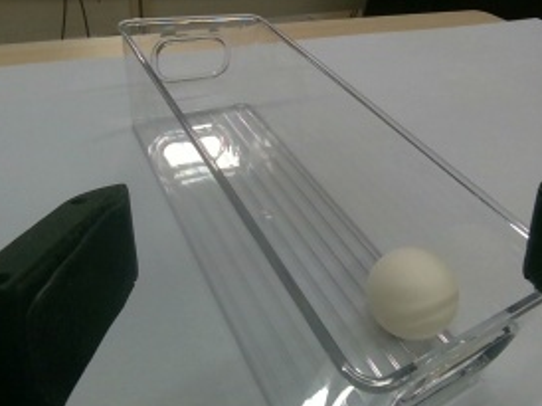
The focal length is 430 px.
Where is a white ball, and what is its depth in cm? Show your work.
Pixel: (410, 288)
Opposite edges: (381, 324), (442, 262)
Size in pixels = sqrt((442 - 381)^2 + (324 - 262)^2) = 87 px
Physical size: about 3.8 cm
Distance from the camera = focal length * physical size / size in pixels = 430 * 3.8 / 87 = 18.8 cm
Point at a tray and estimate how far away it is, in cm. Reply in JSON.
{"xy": [305, 187], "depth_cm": 28.0}
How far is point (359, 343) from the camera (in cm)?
19.8
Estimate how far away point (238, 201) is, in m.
0.153
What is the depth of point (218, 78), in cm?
32.5
